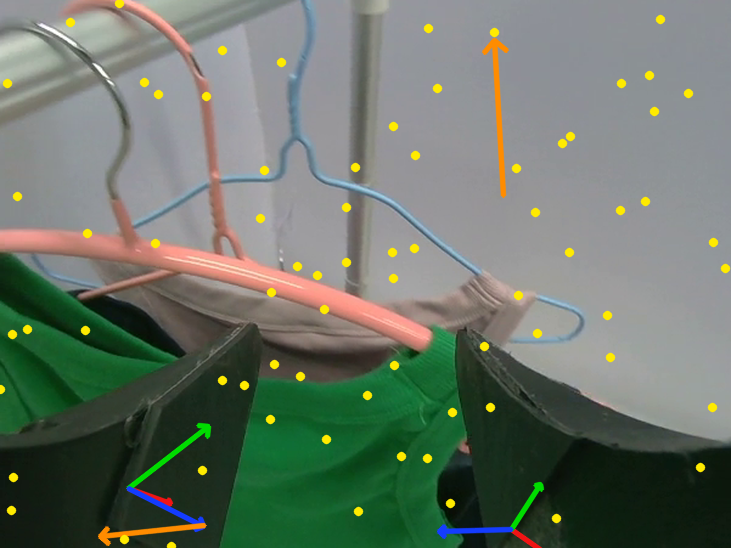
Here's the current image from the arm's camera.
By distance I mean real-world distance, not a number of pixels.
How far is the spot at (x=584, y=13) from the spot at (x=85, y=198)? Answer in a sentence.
I'd say 47.3 cm.
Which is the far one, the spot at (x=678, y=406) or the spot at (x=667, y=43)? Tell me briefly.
The spot at (x=678, y=406).
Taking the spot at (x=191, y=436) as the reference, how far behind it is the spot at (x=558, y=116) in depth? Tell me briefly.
37.2 cm behind.
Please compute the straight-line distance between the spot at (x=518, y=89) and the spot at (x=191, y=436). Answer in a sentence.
My estimate is 47.2 cm.
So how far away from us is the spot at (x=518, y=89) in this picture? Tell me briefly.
About 47.1 cm.
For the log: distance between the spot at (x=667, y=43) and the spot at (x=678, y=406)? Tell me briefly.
About 47.0 cm.
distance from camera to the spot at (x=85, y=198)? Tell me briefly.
Roughly 44.3 cm.
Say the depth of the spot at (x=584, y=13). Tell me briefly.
About 40.5 cm from the camera.
